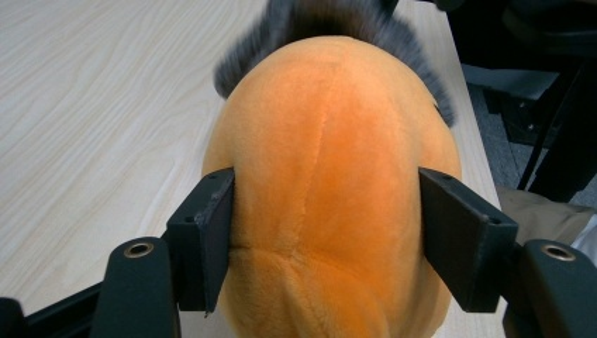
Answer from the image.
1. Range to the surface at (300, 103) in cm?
8.6
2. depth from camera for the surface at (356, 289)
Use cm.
7.6
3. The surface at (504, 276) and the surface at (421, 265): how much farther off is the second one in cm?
2.0
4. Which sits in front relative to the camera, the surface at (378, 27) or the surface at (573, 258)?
surface at (573, 258)
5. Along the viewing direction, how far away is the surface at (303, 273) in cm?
7.8
